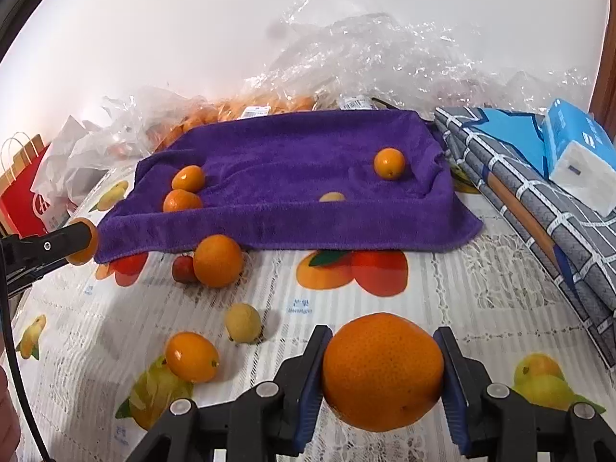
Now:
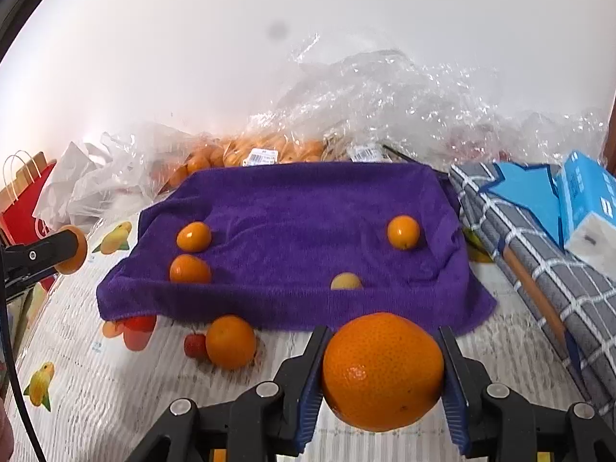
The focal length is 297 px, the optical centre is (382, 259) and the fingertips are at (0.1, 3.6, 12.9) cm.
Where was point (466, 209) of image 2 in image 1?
[451, 147]
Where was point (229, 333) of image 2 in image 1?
[216, 250]
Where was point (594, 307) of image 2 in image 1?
[582, 227]
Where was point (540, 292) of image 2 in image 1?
[525, 210]
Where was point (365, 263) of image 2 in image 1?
[353, 190]
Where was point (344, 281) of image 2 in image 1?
[330, 197]
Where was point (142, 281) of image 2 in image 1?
[135, 217]
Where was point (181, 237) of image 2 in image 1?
[176, 181]
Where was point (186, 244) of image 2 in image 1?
[181, 185]
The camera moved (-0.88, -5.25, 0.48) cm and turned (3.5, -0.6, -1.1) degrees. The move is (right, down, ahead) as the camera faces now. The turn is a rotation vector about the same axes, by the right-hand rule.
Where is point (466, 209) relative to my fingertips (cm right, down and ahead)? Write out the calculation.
Match in image 1: (451, 147)
Lens distortion: too large to triangulate
Depth ≈ 31.7 cm
Right of the camera ≈ 9.2 cm
Down from the camera ≈ -5.6 cm
From the fingertips = (right, down, depth) − fingertips = (9.2, -5.6, 31.7) − (0.1, 3.6, 12.9) = (9.1, -9.2, 18.8) cm
Between the fingers? no
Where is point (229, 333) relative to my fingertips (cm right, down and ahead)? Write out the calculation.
Match in image 1: (216, 250)
Lens distortion: too large to triangulate
Depth ≈ 18.9 cm
Right of the camera ≈ -11.0 cm
Down from the camera ≈ 5.4 cm
From the fingertips = (right, down, depth) − fingertips = (-11.0, 5.4, 18.9) − (0.1, 3.6, 12.9) = (-11.1, 1.8, 6.0) cm
Between the fingers? no
